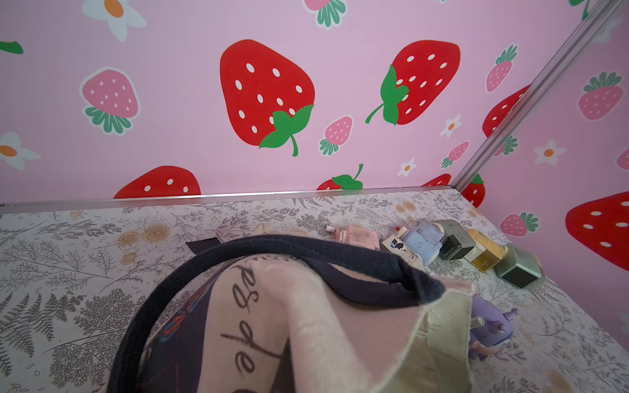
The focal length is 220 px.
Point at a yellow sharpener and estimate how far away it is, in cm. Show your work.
Pixel: (486, 255)
Edges: (472, 264), (488, 238)
Size in the image = sqrt((488 - 472)^2 + (264 - 238)^2) = 31 px
Actual size ≈ 6.4 cm
Distance from the camera = focal length * actual size / size in the image = 220 * 6.4 / 31 = 45.4 cm
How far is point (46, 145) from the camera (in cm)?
33.1
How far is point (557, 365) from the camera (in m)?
0.381
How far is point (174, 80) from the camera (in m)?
0.333
